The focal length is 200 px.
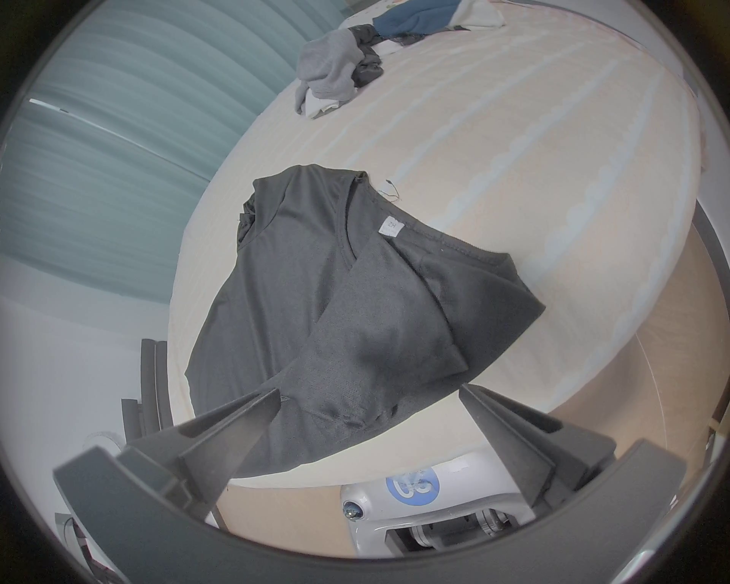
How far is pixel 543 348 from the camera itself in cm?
9.6

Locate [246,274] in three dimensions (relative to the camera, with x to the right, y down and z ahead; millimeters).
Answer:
(-184, -28, 278)

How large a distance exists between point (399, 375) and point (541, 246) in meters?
0.135

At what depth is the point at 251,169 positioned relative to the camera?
45.4 cm

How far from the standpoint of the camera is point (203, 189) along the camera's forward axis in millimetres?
1136

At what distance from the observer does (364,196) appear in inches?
7.61

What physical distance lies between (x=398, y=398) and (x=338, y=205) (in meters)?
0.193

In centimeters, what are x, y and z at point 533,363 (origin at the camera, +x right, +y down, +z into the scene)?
(10.7, 4.5, 9.7)

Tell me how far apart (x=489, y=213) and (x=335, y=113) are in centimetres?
34.5

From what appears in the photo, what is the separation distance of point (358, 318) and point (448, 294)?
72 mm

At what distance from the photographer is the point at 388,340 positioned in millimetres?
139

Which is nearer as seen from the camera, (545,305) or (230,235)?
(545,305)

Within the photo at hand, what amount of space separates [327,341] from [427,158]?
19.9 cm

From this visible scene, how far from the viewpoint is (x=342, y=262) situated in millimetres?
188

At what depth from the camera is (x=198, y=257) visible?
569 mm

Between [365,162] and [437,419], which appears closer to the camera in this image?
[437,419]

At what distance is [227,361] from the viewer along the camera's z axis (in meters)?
0.275

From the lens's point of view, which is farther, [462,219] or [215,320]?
[215,320]

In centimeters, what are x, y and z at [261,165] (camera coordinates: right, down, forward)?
(-26.1, -32.3, 41.1)

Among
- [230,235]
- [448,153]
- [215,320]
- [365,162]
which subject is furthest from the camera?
[230,235]

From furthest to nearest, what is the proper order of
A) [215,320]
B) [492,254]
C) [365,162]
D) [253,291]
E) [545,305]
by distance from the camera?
[215,320]
[253,291]
[365,162]
[492,254]
[545,305]

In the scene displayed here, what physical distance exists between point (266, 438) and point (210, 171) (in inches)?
67.32

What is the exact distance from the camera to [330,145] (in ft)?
0.851
